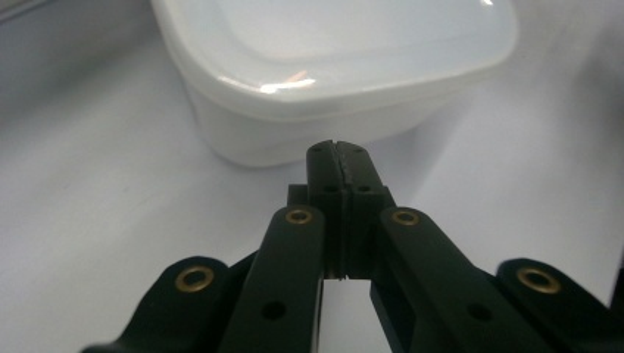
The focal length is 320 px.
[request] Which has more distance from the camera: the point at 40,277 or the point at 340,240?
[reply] point at 40,277
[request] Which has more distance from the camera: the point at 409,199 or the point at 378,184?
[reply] point at 409,199
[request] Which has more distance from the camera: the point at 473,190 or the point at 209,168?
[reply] point at 473,190
